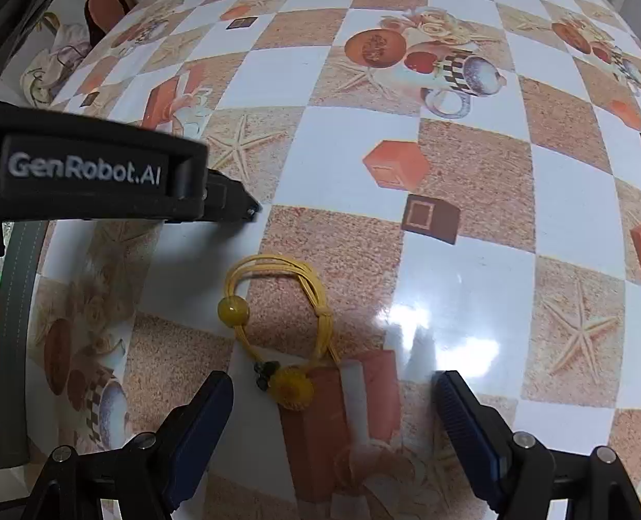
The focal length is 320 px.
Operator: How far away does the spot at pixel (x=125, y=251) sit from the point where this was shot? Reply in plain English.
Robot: The estimated depth of the spot at pixel (x=125, y=251) from the camera is 6.5 in.
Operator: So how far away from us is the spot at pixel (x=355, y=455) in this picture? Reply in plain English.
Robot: Looking through the camera, the spot at pixel (x=355, y=455) is about 4.4 in away.
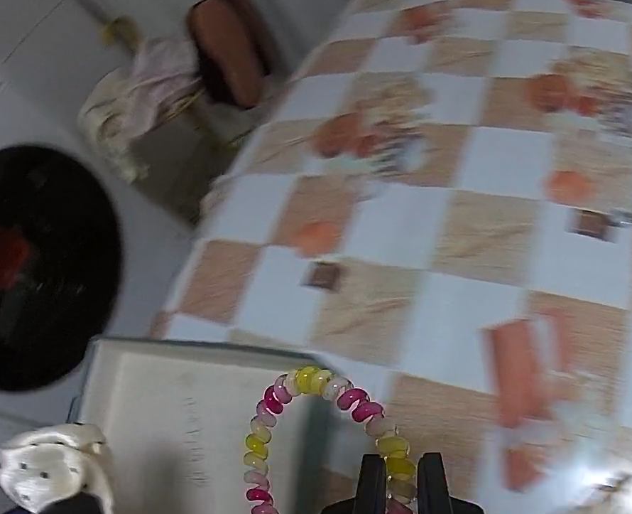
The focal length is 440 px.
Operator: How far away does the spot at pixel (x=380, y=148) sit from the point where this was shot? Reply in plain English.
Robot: The estimated depth of the spot at pixel (x=380, y=148) from the camera is 13.3 in.
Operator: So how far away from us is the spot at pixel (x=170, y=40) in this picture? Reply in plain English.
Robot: Looking through the camera, the spot at pixel (x=170, y=40) is about 32.7 in away.
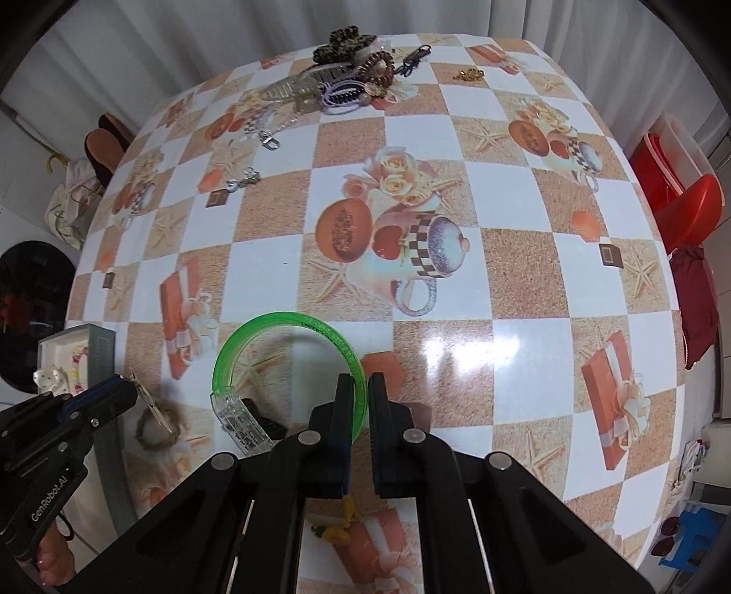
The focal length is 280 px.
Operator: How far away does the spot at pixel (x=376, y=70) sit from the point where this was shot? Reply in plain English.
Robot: The estimated depth of the spot at pixel (x=376, y=70) from the camera is 8.9 in.
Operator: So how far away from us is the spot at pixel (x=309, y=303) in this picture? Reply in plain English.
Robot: Looking through the camera, the spot at pixel (x=309, y=303) is about 7.4 in away.
